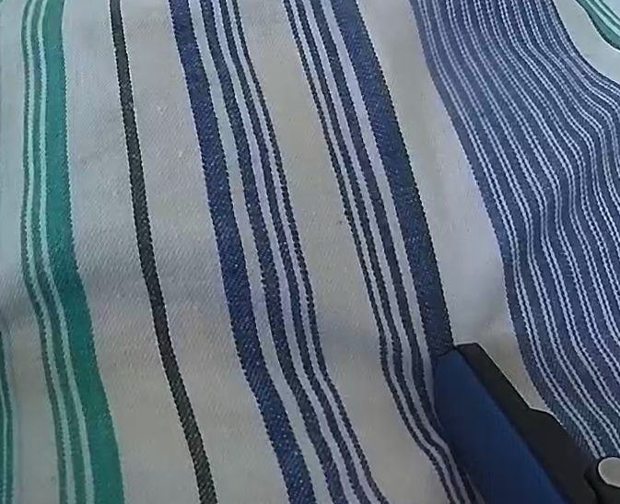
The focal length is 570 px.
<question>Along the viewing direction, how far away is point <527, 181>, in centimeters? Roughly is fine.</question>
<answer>Estimated at 12 centimeters.</answer>
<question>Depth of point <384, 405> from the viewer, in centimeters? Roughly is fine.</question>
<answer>The depth is 9 centimeters.</answer>
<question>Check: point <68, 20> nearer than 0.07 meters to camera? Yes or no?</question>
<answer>No</answer>
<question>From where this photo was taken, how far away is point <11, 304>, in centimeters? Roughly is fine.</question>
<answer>The camera is 9 centimeters from point <11, 304>.</answer>
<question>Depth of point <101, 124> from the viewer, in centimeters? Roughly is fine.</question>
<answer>It's roughly 11 centimeters from the lens.</answer>
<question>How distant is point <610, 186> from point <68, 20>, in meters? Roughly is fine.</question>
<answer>0.14 meters or so.</answer>
